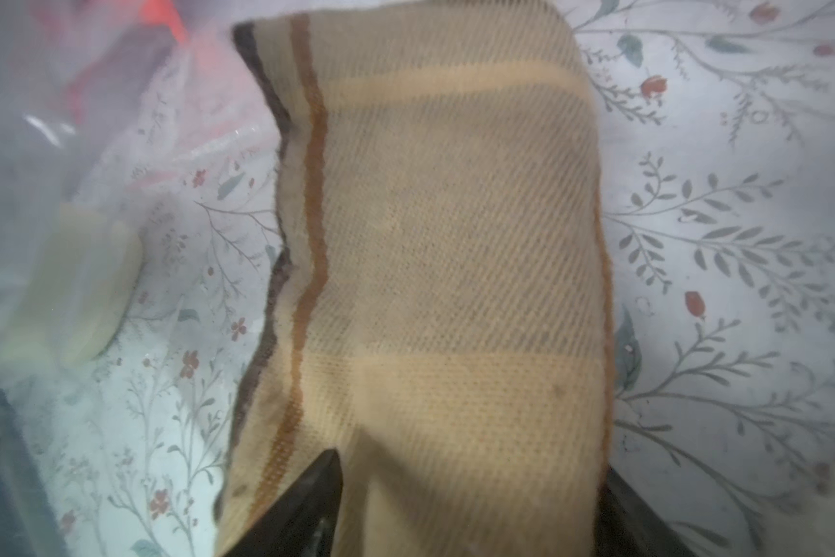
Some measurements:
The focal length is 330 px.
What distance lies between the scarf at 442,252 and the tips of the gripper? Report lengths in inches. I'd put it at 2.4in.
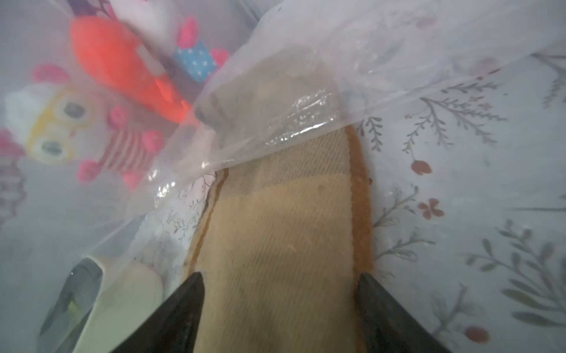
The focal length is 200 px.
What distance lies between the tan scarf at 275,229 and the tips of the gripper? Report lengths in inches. I'd put it at 1.6in.
